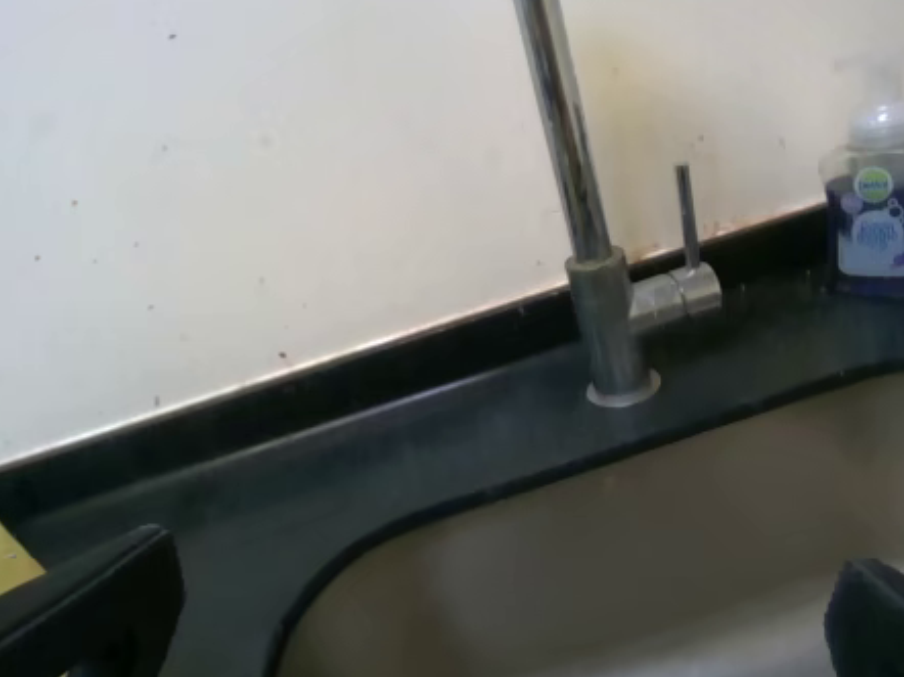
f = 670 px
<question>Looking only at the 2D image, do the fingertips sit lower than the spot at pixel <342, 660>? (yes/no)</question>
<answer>No.</answer>
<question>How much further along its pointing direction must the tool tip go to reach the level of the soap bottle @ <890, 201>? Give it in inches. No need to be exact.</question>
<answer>13 inches more.</answer>
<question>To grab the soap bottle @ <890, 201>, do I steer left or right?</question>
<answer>The answer is right.</answer>
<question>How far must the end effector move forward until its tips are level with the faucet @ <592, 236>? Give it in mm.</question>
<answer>294 millimetres in the pointing direction.</answer>
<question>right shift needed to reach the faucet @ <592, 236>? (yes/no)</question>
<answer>Yes</answer>
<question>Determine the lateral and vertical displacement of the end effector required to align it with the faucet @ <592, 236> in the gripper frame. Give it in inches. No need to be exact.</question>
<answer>Go 2 inches to the right and 2 inches down.</answer>
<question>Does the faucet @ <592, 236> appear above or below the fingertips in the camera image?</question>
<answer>In the camera image, the faucet @ <592, 236> is above the fingertips.</answer>
